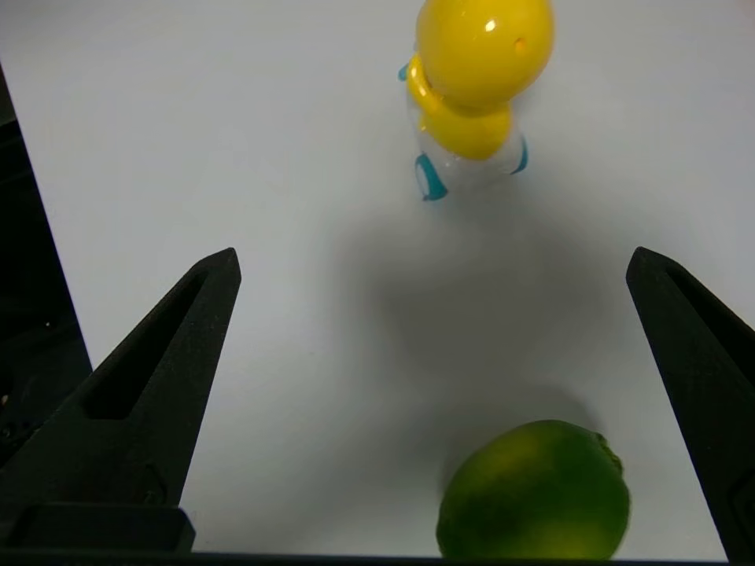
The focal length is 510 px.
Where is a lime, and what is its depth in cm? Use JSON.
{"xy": [535, 498], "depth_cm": 20.4}
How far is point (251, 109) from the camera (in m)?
0.301
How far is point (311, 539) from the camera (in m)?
0.253
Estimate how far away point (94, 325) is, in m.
0.269
